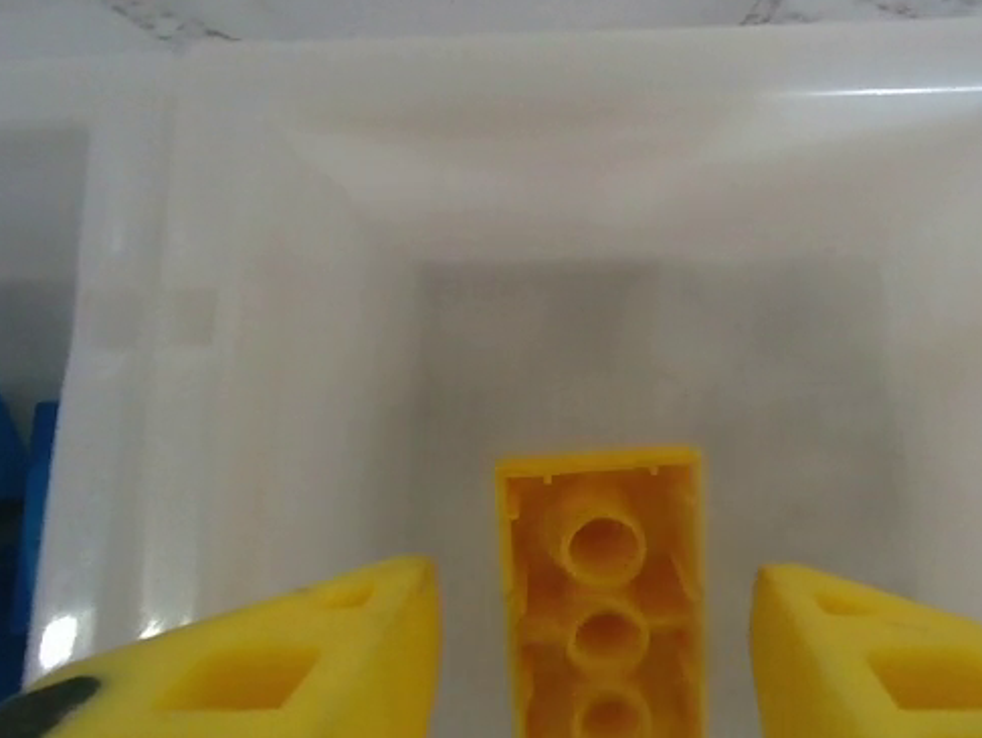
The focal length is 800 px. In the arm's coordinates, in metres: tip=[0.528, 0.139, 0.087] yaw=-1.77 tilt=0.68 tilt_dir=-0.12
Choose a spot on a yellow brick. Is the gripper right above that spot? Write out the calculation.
Yellow brick: pixel (603, 694)
Going straight down, the gripper lands at: (601, 594)
Gap right in the image ~ 0.000 m
Gap up in the image ~ -0.013 m
Image right, in the arm's axes = (cos(yaw), sin(yaw)) = (cos(-1.77), sin(-1.77)) = (-0.198, -0.980)
Image up, in the arm's axes = (-sin(yaw), cos(yaw)) = (0.980, -0.198)
Move = gap right * image right + gap up * image up = 0.000 * (-0.198, -0.980) + (-0.013) * (0.980, -0.198) = (-0.013, 0.003) m
Target = tip + move = (0.528, 0.139) + (-0.013, 0.003) = (0.515, 0.142) m
Distance to move = sqrt((-0.013)**2 + 0.003**2) = 0.013 m
Lined up (within 0.02 m)? 0.013 < 0.02, so yes
